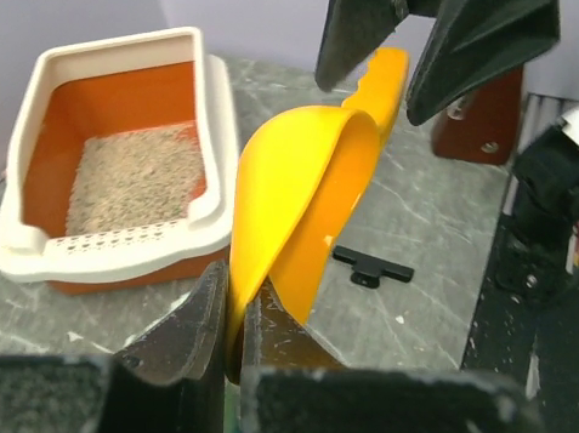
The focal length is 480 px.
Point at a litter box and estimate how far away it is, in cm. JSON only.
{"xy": [124, 149], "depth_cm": 76.6}
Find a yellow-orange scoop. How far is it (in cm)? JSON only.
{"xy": [307, 163], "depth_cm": 14.5}
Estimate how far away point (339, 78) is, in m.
0.289
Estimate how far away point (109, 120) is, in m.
0.782
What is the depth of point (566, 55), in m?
0.701
